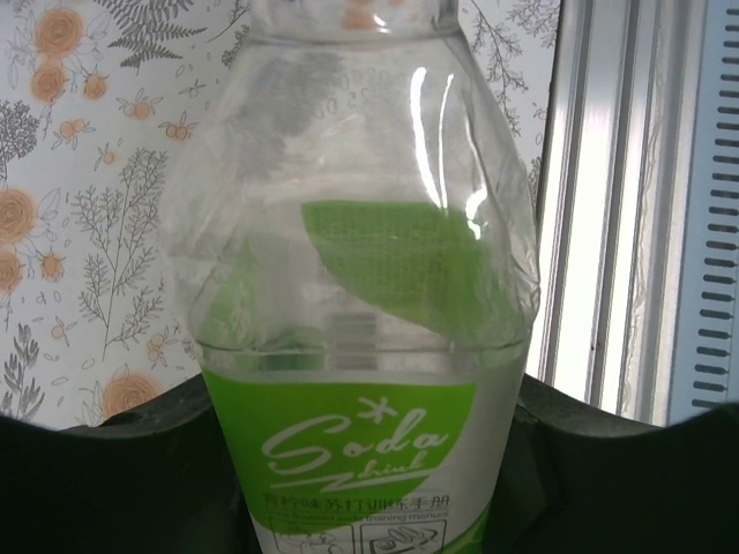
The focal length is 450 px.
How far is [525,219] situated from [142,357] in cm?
27.9

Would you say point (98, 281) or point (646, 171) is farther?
point (98, 281)

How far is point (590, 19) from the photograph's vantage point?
30.5 cm

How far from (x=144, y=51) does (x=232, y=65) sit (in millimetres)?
71

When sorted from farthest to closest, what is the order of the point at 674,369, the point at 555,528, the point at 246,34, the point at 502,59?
the point at 246,34
the point at 502,59
the point at 674,369
the point at 555,528

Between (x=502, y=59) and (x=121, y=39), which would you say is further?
(x=121, y=39)

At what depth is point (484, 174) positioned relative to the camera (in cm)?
30.5

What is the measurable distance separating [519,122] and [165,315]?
277 mm

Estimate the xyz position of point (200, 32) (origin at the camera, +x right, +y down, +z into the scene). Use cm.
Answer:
(-12.3, -18.3, 33.4)

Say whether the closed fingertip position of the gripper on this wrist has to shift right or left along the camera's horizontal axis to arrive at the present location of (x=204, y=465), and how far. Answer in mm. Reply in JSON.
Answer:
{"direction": "left", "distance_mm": 28}

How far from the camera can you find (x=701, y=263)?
11.11 inches

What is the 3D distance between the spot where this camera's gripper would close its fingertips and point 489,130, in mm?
212

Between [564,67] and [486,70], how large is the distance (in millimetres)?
52

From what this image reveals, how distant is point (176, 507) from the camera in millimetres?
65

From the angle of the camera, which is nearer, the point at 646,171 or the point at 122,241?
the point at 646,171

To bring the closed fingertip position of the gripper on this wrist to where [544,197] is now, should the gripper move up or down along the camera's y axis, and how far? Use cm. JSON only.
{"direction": "up", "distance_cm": 7.1}

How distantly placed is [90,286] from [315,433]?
0.321m

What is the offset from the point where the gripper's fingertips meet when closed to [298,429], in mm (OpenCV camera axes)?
(-11, 4, -82)

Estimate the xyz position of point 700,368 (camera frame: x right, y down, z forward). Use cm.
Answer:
(20.7, 5.6, 27.7)

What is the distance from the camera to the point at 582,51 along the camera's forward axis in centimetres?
30.3

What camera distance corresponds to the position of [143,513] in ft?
0.196

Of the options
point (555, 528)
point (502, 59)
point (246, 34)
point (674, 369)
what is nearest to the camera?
point (555, 528)

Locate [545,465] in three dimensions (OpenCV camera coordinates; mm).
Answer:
(24, 25, 60)

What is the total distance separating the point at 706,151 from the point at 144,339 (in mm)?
396

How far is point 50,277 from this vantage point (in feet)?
1.079

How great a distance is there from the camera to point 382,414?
64 millimetres

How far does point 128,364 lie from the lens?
0.316m
